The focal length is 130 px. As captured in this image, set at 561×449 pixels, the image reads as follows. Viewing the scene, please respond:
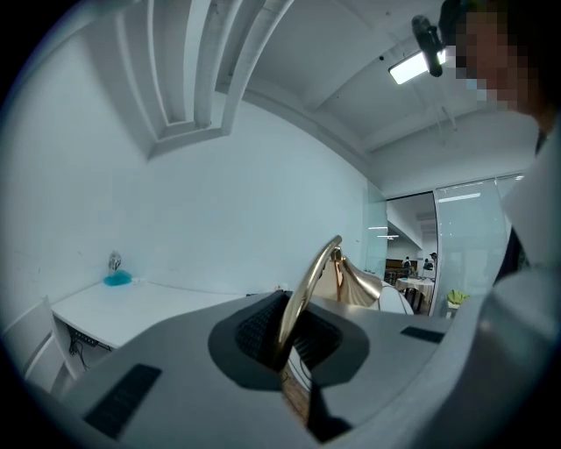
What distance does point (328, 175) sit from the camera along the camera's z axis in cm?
147.2

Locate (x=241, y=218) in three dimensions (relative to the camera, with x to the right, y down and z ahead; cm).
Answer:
(-30.0, -4.5, 96.7)

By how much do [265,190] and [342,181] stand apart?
1111mm

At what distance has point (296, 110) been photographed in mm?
1527

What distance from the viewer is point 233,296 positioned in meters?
0.832

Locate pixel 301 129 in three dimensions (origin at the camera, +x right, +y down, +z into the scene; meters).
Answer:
(0.230, -1.123, 1.348)

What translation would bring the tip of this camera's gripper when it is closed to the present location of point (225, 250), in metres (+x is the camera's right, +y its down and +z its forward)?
(-0.407, 0.130, 0.784)

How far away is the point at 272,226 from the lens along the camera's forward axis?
1084mm

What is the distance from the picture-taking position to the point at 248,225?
38.99 inches

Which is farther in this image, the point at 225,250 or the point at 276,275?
the point at 276,275

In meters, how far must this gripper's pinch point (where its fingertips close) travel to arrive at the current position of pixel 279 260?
1.010

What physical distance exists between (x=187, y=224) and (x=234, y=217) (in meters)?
0.334

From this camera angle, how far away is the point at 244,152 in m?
1.011

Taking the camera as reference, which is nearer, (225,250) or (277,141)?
(225,250)

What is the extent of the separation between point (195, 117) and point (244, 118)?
46.1 centimetres

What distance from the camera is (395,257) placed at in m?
4.187

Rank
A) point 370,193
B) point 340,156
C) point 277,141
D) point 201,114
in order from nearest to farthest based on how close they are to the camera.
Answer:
1. point 201,114
2. point 277,141
3. point 340,156
4. point 370,193

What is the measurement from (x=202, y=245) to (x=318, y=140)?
169.9 centimetres

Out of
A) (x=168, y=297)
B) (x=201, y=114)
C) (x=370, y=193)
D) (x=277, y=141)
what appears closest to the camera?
(x=168, y=297)

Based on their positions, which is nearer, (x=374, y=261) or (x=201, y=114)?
(x=201, y=114)

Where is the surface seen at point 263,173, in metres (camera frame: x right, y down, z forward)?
(-0.155, -0.441, 1.080)

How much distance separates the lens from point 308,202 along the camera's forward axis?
1288 mm

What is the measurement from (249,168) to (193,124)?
0.617 meters

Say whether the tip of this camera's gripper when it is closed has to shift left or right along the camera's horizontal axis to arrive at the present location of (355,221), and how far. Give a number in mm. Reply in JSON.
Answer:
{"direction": "right", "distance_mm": 1002}

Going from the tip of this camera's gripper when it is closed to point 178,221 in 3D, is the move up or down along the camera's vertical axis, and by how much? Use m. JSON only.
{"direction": "up", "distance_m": 0.076}

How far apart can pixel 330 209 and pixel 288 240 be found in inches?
25.33

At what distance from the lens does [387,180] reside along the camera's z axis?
7.147 feet
